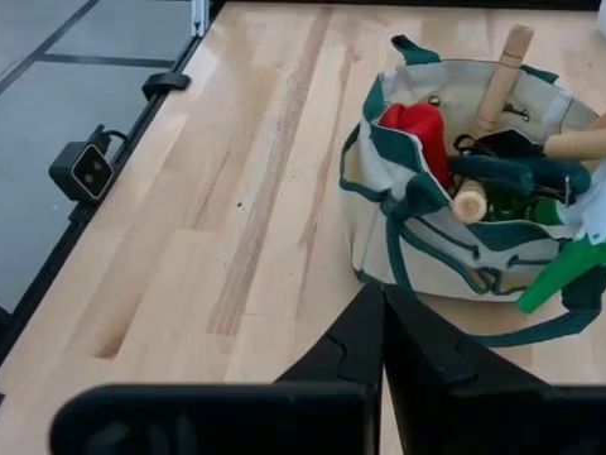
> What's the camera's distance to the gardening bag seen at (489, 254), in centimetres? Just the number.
22.8
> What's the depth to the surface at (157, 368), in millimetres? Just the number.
333
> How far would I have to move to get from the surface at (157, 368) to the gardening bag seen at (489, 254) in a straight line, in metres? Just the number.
0.264
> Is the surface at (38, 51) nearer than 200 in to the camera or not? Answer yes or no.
Yes.
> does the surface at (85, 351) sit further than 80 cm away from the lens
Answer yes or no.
No.
